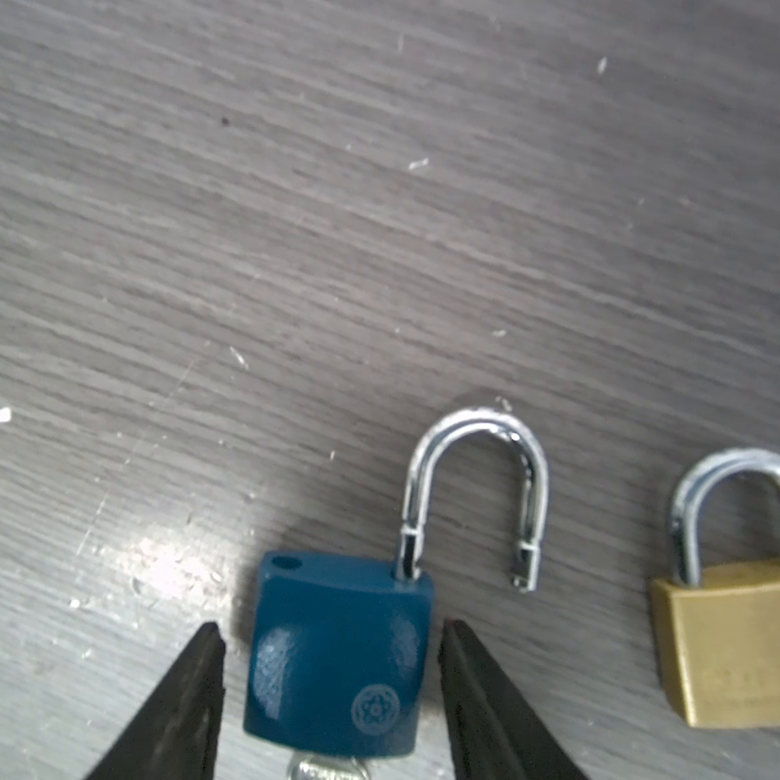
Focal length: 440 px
Operator: Taking error as where the robot ended minus where it should be, in image x increasing rightward: if it should be at the brass padlock seen at column 754, row 624 but ended at the blue padlock seen at column 343, row 615, is the error negative or positive?
(A) positive (B) negative
Robot: B
Operator: Which side of the brass padlock seen at column 754, row 624 needs a block so the blue padlock seen at column 343, row 615 can't slide sideways into it, left or right, from the camera's view?
(A) right (B) left
Robot: B
